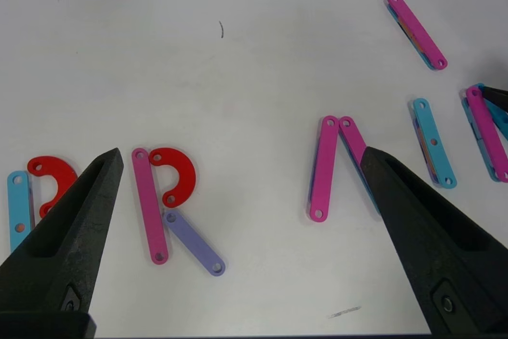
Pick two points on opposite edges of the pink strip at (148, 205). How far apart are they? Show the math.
Real size: about 13.0 cm
Endpoints: (138, 148), (160, 263)
Size in pixels = sqrt((160 - 138)^2 + (263 - 148)^2) = 117 px
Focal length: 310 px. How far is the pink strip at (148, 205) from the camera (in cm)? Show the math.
Depth = focal length * real size / size in pixels = 310 * 13.0 / 117 = 34.4 cm
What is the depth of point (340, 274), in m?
0.336
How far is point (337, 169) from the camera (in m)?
0.373
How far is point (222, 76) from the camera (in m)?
0.397
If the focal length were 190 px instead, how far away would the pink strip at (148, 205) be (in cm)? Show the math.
Depth = focal length * real size / size in pixels = 190 * 13.0 / 117 = 21.1 cm
